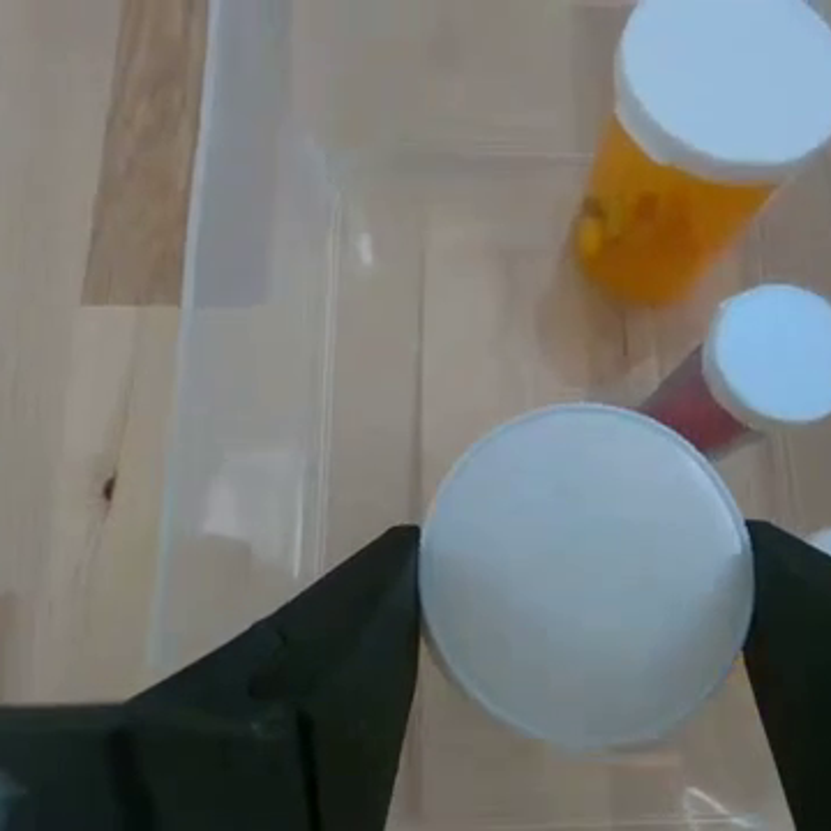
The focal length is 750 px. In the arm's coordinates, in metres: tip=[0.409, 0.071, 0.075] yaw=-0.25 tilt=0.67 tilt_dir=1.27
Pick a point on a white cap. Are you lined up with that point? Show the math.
White cap: pixel (589, 578)
Where the gripper would land, going straight down: (549, 546)
Error right in the image ≈ 0.003 m
Error up in the image ≈ -0.005 m
Image right, in the arm's axes = (cos(yaw), sin(yaw)) = (cos(-0.25), sin(-0.25)) = (0.969, -0.247)
Image up, in the arm's axes = (-sin(yaw), cos(yaw)) = (0.247, 0.969)
Move = error right × image right + error up × image up = 0.003 × (0.969, -0.247) + (-0.005) × (0.247, 0.969) = (0.002, -0.006) m
Target = tip + move = (0.409, 0.071) + (0.002, -0.006) = (0.411, 0.065) m
Distance to move = √(0.002² + (-0.006)²) = 0.006 m
Lined up (within 0.02 m)? 0.006 < 0.02, so yes
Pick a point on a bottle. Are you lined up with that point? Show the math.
Bottle: pixel (732, 65)
Where the gripper would land, going straight down: (549, 546)
Error right in the image ≈ 0.038 m
Error up in the image ≈ 0.091 m
Image right, in the arm's axes = (cos(yaw), sin(yaw)) = (cos(-0.25), sin(-0.25)) = (0.969, -0.247)
Image up, in the arm's axes = (-sin(yaw), cos(yaw)) = (0.247, 0.969)
Move = error right × image right + error up × image up = 0.038 × (0.969, -0.247) + 0.091 × (0.247, 0.969) = (0.059, 0.079) m
Target = tip + move = (0.409, 0.071) + (0.059, 0.079) = (0.468, 0.150) m
Distance to move = √(0.059² + 0.079²) = 0.099 m
Lined up (within 0.02 m)? 0.099 ≥ 0.02, so no
